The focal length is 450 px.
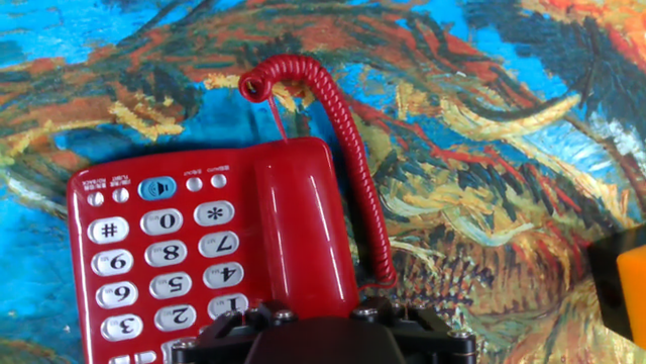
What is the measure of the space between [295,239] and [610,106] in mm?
259

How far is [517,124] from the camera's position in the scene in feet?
1.095

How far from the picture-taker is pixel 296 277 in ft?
0.885

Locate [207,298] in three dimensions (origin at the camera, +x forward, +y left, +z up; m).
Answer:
(0.271, 0.071, -0.065)

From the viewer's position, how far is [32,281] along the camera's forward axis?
0.294m

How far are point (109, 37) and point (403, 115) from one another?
198mm

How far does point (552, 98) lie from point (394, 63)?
12.2 centimetres

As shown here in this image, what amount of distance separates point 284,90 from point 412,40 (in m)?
0.095

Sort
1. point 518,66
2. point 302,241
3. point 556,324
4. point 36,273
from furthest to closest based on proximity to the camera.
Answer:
point 556,324 → point 518,66 → point 36,273 → point 302,241

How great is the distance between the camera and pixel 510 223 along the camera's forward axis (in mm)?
341

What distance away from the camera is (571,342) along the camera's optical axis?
1.183ft

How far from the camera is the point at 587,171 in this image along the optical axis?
34.8 cm

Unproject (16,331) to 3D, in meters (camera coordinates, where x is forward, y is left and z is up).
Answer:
(0.295, 0.202, -0.093)

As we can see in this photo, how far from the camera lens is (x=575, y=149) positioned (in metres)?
0.344

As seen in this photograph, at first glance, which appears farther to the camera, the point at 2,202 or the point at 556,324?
the point at 556,324

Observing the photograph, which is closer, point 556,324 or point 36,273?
point 36,273

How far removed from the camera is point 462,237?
0.338 m

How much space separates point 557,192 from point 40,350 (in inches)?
14.92

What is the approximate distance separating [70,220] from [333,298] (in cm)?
16.3

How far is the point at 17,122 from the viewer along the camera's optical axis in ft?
0.928

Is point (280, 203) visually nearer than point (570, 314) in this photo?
Yes

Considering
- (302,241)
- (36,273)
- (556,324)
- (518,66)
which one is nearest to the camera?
(302,241)

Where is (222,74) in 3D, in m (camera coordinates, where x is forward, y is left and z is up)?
(0.299, 0.069, 0.075)
